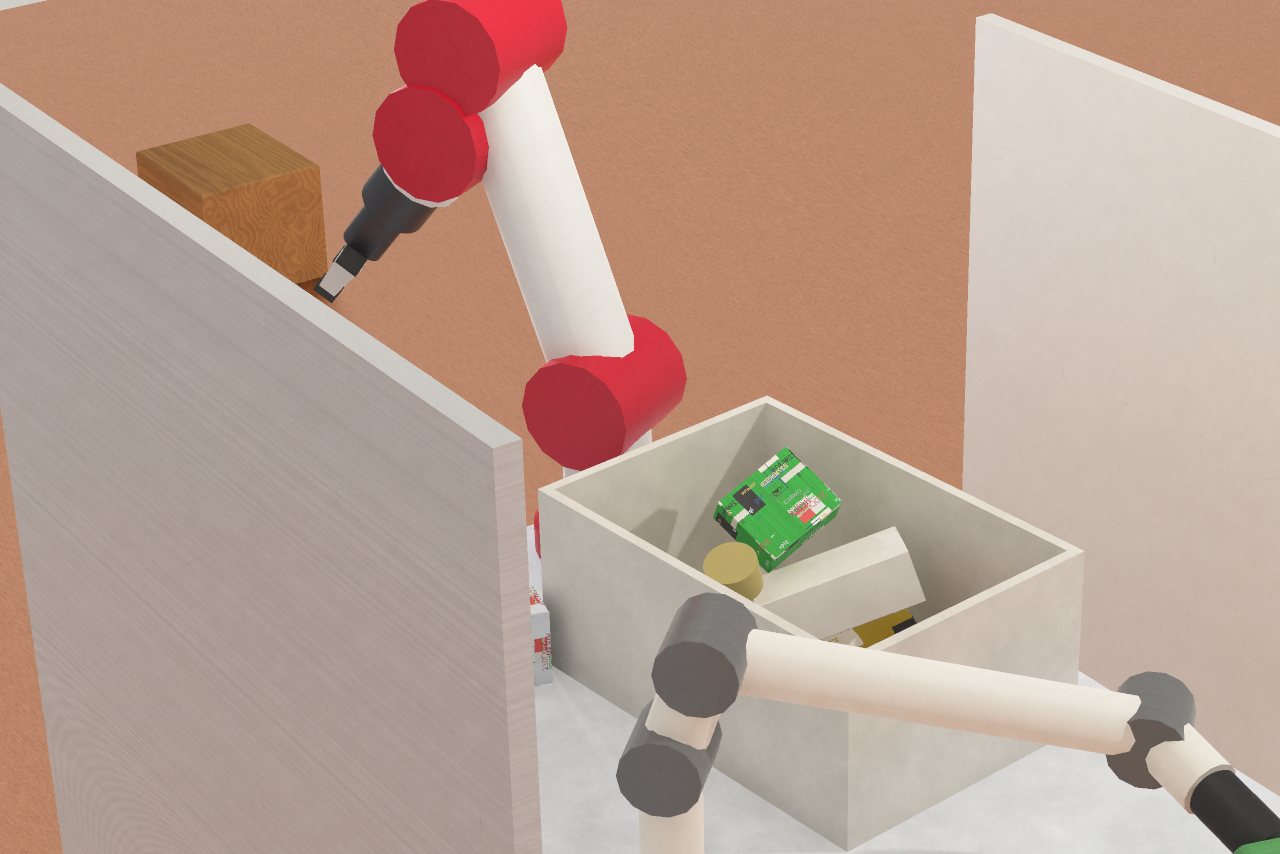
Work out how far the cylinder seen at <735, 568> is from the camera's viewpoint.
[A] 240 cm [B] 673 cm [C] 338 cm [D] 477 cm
[A] 240 cm
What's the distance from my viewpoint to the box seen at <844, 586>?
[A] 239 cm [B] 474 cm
[A] 239 cm
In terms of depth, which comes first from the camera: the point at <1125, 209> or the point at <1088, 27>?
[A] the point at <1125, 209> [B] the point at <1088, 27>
[A] the point at <1125, 209>
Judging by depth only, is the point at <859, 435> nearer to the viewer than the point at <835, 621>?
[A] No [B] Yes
[A] No
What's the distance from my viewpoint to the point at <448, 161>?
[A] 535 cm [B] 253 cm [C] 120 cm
[B] 253 cm
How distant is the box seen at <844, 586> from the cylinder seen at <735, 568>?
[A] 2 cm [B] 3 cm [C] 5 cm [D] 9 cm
[D] 9 cm
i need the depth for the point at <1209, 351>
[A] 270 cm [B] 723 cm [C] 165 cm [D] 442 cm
[A] 270 cm
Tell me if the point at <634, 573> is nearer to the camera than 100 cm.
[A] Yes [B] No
[B] No
